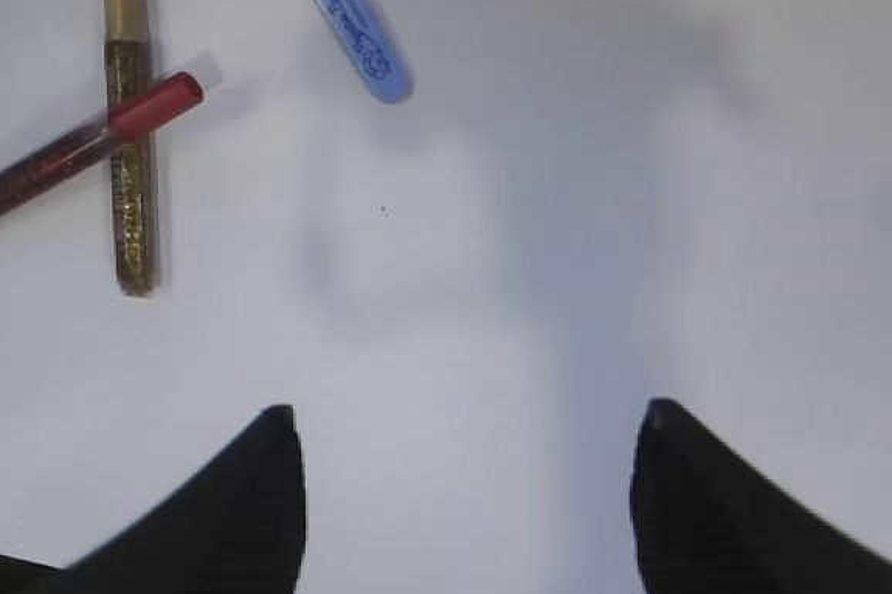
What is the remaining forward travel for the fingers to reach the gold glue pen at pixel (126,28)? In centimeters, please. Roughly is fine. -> 20 cm in the pointing direction.
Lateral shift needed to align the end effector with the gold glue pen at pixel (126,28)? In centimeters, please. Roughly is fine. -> 12 cm to the left, roughly.
